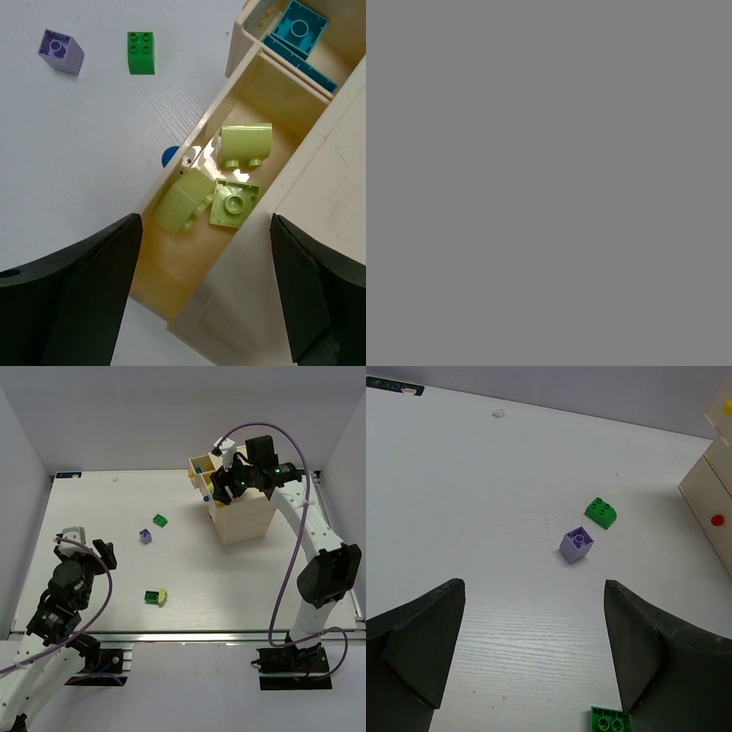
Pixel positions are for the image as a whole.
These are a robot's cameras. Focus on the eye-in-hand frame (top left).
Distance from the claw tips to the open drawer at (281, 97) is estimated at 9.3 centimeters.
